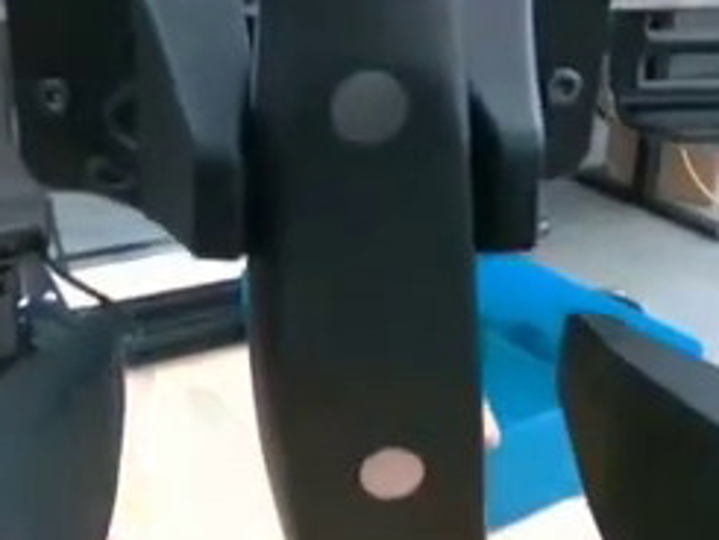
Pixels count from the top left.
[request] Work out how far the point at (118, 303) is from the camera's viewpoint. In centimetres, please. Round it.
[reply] 74
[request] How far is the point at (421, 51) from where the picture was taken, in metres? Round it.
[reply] 0.08
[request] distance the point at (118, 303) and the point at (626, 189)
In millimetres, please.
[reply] 3079
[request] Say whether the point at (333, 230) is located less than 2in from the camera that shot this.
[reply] No.
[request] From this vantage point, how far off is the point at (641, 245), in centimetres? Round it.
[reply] 315
